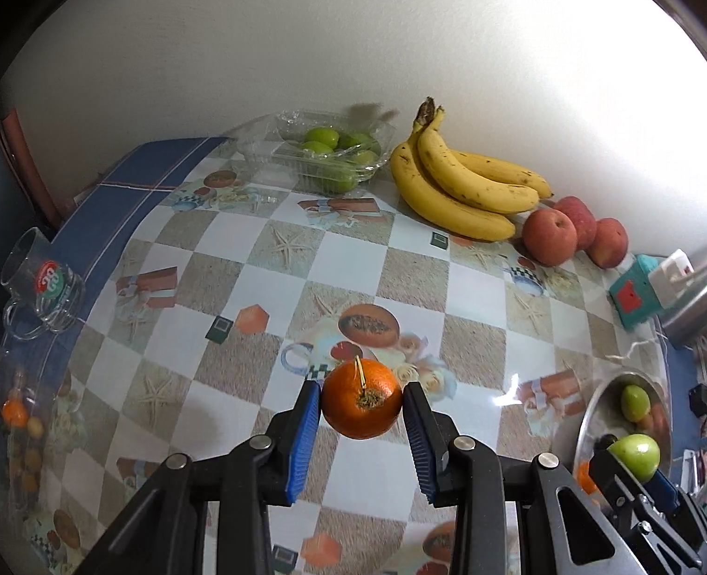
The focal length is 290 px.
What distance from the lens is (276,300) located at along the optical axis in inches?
10.16

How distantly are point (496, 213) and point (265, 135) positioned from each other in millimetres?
332

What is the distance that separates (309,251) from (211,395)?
0.17m

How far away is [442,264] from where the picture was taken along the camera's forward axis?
290 millimetres

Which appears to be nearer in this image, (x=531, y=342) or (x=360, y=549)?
(x=360, y=549)

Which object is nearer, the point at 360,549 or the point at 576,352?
the point at 360,549

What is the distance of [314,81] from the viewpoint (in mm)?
345

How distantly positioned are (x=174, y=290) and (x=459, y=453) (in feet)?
0.96

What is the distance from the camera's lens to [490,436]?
0.656ft

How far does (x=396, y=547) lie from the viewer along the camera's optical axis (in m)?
0.15

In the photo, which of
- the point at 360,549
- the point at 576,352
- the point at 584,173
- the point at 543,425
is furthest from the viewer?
the point at 584,173

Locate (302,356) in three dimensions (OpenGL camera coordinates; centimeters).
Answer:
(-4.3, -5.7, -23.1)

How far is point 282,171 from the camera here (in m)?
0.37

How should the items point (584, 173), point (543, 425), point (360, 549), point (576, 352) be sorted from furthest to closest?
point (584, 173)
point (576, 352)
point (543, 425)
point (360, 549)

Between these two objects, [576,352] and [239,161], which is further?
[239,161]

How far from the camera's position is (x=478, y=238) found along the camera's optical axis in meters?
0.31

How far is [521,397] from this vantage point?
21.8 centimetres

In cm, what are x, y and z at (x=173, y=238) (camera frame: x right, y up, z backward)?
(-21.2, 6.3, -28.8)

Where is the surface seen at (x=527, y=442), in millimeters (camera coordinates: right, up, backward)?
(158, -136, -195)

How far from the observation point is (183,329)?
0.23 m

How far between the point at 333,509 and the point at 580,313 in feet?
1.14

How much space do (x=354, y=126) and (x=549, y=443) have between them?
1.514ft

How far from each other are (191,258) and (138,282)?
75mm
